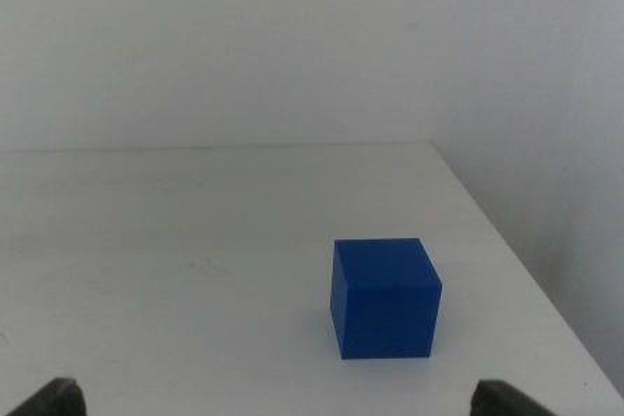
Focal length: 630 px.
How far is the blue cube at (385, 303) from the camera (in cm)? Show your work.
Real size ≈ 6.8 cm
Edge pixels: (384, 240), (387, 358)
Size in the image = √((387 − 384)² + (358 − 240)²) = 118 px
Depth = focal length × real size / size in the image = 630 × 6.8 / 118 = 36.3 cm
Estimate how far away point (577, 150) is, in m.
0.610
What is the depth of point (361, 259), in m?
0.363
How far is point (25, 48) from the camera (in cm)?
58.7
